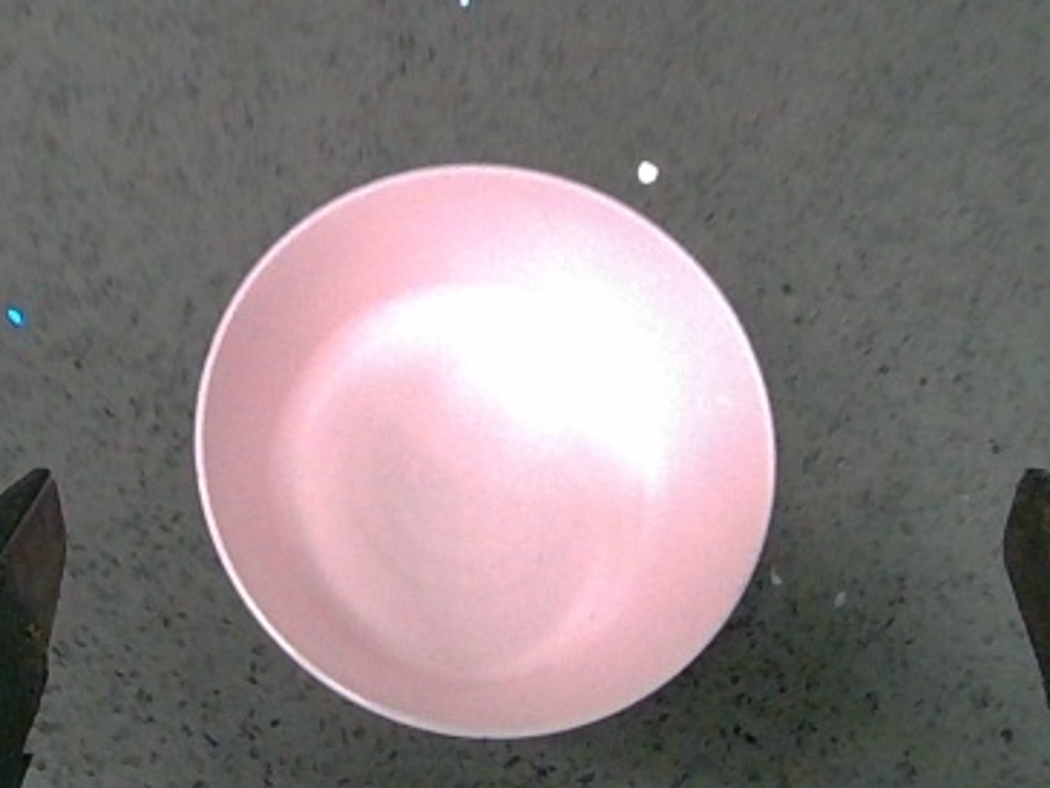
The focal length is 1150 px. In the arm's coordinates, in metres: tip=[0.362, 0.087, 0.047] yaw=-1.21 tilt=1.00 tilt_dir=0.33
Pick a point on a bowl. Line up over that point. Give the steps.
Bowl: pixel (484, 432)
Where the gripper would land: (411, 682)
Error right in the image ≈ 0.018 m
Error up in the image ≈ 0.060 m
Image right, in the arm's axes = (cos(yaw), sin(yaw)) = (cos(-1.21), sin(-1.21)) = (0.353, -0.936)
Image up, in the arm's axes = (-sin(yaw), cos(yaw)) = (0.936, 0.353)
Move = error right × image right + error up × image up = 0.018 × (0.353, -0.936) + 0.060 × (0.936, 0.353) = (0.063, 0.004) m
Target = tip + move = (0.362, 0.087) + (0.063, 0.004) = (0.425, 0.091) m
Distance to move = √(0.063² + 0.004²) = 0.063 m
Lined up before the move (within 0.02 m)? 0.063 ≥ 0.02, so no
